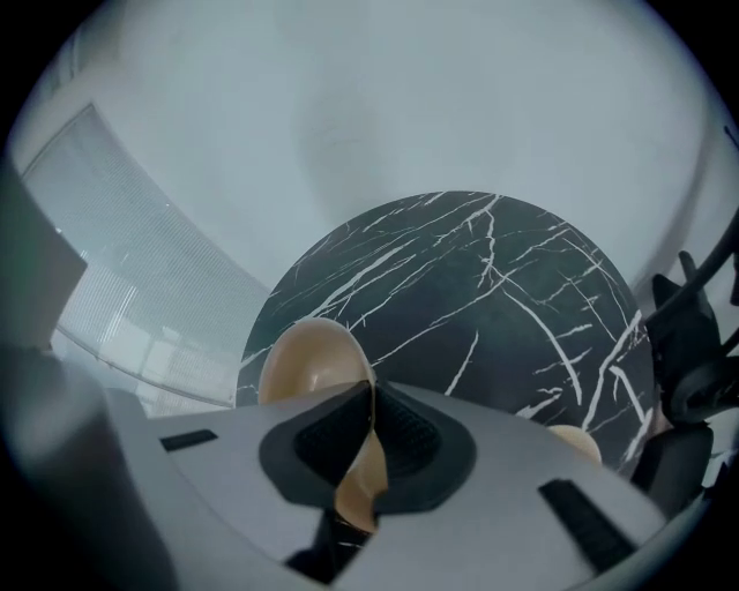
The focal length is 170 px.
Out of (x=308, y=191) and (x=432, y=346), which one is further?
(x=308, y=191)

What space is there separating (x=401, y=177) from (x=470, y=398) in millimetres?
573

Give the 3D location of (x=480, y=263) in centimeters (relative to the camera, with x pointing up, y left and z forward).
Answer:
(5.2, -18.3, 26.3)

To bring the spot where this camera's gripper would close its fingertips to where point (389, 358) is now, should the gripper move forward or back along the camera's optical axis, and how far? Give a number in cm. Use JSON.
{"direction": "forward", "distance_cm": 13.3}

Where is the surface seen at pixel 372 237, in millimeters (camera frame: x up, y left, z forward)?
(144, -2, 421)

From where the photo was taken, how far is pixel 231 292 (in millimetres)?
1111

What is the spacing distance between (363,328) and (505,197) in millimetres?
442

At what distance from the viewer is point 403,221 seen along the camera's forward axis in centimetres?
41.1

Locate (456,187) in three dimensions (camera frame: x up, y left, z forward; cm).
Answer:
(31.0, -24.5, 42.8)

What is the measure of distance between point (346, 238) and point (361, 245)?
0.238 ft

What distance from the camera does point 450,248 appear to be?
12.02 inches

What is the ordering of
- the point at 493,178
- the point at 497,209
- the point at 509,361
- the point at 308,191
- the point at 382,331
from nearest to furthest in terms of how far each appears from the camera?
the point at 509,361
the point at 382,331
the point at 497,209
the point at 493,178
the point at 308,191

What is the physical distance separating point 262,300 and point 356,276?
1.31 metres

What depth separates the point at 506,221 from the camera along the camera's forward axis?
28.8 centimetres

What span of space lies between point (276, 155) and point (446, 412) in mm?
841

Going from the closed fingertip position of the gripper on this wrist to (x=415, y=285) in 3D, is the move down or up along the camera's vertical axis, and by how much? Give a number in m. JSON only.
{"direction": "up", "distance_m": 0.069}

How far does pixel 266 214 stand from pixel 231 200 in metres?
0.25

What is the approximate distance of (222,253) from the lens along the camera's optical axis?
1016 millimetres

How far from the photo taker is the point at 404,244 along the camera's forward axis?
36.0 centimetres

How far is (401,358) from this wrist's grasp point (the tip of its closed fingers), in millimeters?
141

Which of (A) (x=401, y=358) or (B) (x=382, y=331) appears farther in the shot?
(B) (x=382, y=331)

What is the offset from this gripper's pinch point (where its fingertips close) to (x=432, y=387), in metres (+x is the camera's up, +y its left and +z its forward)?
(-0.063, -0.083, 0.090)

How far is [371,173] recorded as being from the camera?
496 millimetres

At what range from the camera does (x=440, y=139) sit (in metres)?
0.35

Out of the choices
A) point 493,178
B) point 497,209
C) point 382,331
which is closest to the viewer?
point 382,331

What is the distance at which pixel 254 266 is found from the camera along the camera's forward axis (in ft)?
3.79
